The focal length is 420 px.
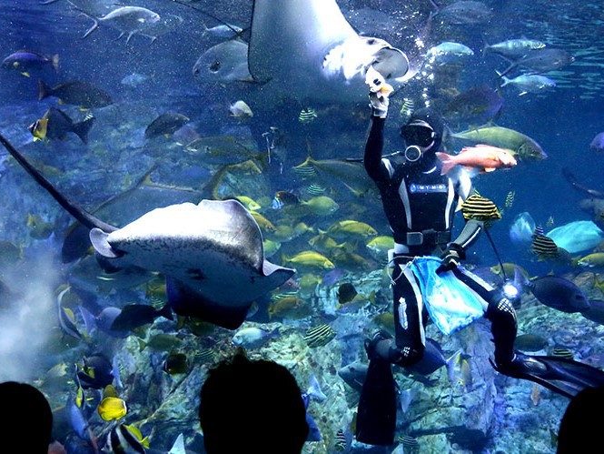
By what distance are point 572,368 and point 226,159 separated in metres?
5.66

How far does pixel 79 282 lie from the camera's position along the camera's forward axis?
637 centimetres

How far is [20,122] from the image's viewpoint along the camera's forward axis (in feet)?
49.2

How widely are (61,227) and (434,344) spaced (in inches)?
377

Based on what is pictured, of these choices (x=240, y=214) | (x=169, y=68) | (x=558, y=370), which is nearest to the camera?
(x=240, y=214)

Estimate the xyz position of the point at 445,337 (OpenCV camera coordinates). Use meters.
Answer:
(2.61, 2.01, 7.72)

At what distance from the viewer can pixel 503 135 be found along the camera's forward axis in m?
6.50

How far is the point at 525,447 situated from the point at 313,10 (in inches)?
282

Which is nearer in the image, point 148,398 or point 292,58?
point 292,58

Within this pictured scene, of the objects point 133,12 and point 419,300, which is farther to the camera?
point 133,12

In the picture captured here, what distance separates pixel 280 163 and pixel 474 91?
189 inches

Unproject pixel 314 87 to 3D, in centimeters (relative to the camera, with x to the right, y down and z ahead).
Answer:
(16, -175, 527)

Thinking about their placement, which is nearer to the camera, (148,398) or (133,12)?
(148,398)

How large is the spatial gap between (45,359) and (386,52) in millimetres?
7112

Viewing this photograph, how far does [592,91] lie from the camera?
26281 mm

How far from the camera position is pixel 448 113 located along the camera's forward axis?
802cm

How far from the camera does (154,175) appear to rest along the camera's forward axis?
36.4 feet

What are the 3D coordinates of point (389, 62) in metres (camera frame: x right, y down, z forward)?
(0.86, -1.63, 4.17)

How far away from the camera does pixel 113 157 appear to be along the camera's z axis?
1231 cm

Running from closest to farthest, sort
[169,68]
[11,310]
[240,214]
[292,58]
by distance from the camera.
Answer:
[240,214] < [292,58] < [11,310] < [169,68]

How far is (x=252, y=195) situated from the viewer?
34.3ft

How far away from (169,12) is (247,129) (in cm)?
751

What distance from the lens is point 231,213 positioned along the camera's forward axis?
2552mm
